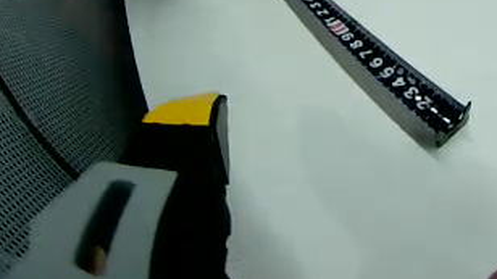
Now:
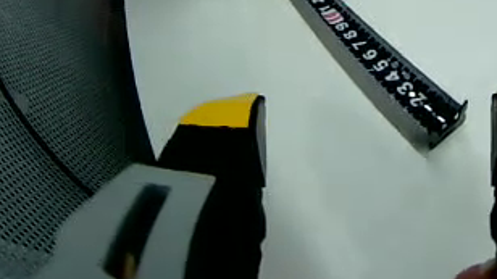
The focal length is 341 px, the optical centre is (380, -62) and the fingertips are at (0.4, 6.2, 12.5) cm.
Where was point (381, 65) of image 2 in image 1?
[387, 72]
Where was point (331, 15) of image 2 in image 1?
[336, 26]
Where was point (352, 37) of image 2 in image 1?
[358, 47]
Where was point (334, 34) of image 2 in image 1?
[341, 44]
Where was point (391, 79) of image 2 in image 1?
[397, 85]
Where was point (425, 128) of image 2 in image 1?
[432, 129]
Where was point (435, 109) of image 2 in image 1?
[441, 111]
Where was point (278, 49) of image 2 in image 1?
[285, 59]
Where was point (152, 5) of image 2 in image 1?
[156, 19]
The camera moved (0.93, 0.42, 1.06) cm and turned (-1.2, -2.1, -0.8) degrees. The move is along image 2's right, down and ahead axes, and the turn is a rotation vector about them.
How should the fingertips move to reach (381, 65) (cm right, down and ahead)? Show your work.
Match in image 1: (387, 72)
Lens distortion: small
Corrected for the turn = (387, 72) rotated by (1.2, 2.1, 0.8) degrees = (398, 64)
Parallax in x = 398 - 381 = 17 px
Pixels from centre = 398 - 380 = 18 px
Depth = (focal length * move right - pixels from centre * move ahead) / parallax = (341 * 0.93 - 18 * 1.06) / 17 = (317.13 - 19.08) / 17 = 298.05 / 17 = 17.5 cm
Right of the camera ~ 0.1 cm
Down from the camera ~ 6.8 cm
From the fingertips = (right, down, depth) - fingertips = (0.1, 6.8, 17.5) - (0.4, 6.2, 12.5) = (-0.3, 0.6, 5.0) cm
Between the fingers? no
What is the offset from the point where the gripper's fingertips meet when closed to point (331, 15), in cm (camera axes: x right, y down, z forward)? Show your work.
Match in image 1: (336, 26)
Lens distortion: small
Corrected for the turn = (336, 26) rotated by (1.2, 2.1, 0.8) degrees = (348, 18)
Parallax in x = 348 - 331 = 17 px
Pixels from centre = 348 - 380 = -32 px
Depth = (focal length * move right - pixels from centre * move ahead) / parallax = (341 * 0.93 - (-32) * 1.06) / 17 = (317.13 - (-33.92)) / 17 = 351.05 / 17 = 20.7 cm
Right of the camera = (x - centre x) * depth / focal length = (331 - 380) * 20.7 / 341 = -3.0 cm
Down from the camera = (y - centre y) * depth / focal length = (15 - (-62)) * 20.7 / 341 = 4.7 cm
From the fingertips = (right, down, depth) - fingertips = (-3.0, 4.7, 20.7) - (0.4, 6.2, 12.5) = (-3.4, -1.5, 8.2) cm
Between the fingers? no
